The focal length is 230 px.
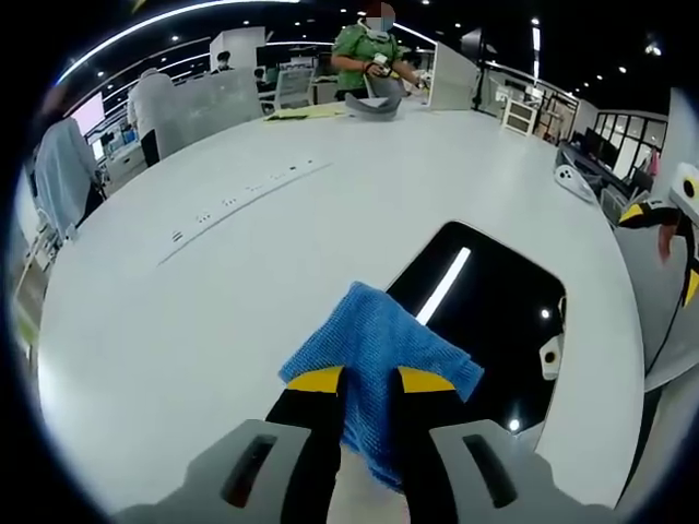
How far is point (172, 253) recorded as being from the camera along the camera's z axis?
0.21 metres

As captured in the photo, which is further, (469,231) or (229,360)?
(469,231)

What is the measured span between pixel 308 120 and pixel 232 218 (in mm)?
541

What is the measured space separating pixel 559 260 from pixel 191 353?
407 mm

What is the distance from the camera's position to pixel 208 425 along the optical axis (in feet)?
0.34

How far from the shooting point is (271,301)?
174 millimetres

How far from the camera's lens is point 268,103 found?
210.6 cm

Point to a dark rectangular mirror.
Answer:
(490,316)

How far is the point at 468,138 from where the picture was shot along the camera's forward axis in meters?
0.56

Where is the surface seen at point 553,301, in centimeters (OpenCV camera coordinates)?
(19.1, 3.4, 17.1)

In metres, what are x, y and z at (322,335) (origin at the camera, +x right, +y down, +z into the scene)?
(-0.022, 0.038, 0.126)

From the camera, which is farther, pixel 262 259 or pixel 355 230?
pixel 355 230

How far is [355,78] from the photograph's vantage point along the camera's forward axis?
1070 mm

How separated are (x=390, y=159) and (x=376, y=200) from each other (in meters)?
0.14

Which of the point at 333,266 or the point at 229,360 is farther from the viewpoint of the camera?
the point at 333,266

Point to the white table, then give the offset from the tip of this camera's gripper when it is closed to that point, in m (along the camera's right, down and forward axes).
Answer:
(218, 284), offset (-0.129, -0.035, 0.059)

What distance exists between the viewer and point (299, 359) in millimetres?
116

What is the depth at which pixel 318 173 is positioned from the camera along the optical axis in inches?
12.86

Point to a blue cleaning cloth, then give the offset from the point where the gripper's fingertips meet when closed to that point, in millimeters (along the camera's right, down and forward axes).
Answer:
(378,354), offset (12, -1, 0)

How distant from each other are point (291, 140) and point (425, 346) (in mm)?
513
